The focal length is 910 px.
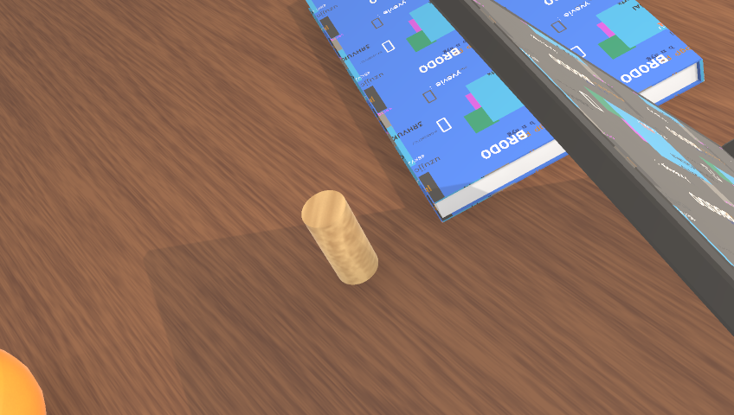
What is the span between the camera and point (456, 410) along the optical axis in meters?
0.41

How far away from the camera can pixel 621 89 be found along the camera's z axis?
13.85 inches

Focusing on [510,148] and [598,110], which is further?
[510,148]

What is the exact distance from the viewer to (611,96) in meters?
0.31

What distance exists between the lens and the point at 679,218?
0.21 m

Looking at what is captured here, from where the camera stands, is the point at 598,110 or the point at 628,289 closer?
the point at 598,110

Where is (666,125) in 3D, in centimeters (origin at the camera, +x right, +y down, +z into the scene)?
(11.4, -3.1, 34.9)

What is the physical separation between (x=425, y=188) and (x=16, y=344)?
254 mm

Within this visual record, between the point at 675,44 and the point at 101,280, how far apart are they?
0.35 metres

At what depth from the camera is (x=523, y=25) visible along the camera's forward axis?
318 mm

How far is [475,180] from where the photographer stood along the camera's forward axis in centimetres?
46.5

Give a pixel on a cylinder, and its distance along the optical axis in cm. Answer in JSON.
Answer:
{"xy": [340, 237], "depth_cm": 44.2}

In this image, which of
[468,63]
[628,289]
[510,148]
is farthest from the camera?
[468,63]

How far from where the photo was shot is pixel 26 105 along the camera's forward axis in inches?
26.65

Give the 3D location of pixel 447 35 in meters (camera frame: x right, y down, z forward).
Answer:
(0.048, -0.102, 0.542)

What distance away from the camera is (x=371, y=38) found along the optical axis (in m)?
0.56

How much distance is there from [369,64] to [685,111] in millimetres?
185

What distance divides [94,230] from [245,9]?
201 millimetres
